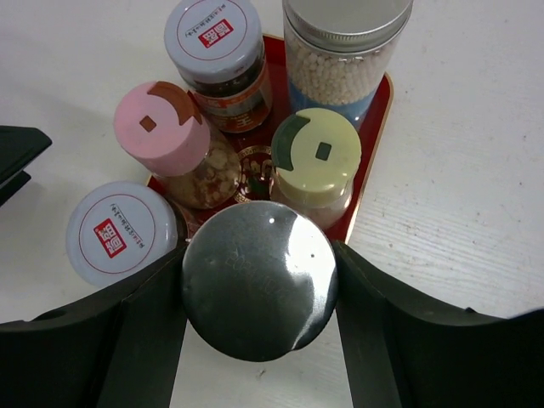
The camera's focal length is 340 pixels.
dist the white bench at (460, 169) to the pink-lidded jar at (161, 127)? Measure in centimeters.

23.4 cm.

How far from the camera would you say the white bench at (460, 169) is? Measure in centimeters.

27.3 cm.

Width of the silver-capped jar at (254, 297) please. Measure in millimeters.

53 mm.

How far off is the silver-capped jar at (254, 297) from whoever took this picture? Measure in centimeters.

10.8 cm.

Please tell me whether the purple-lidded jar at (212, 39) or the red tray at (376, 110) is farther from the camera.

The red tray.

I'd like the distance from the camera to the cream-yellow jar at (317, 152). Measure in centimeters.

17.1 cm.

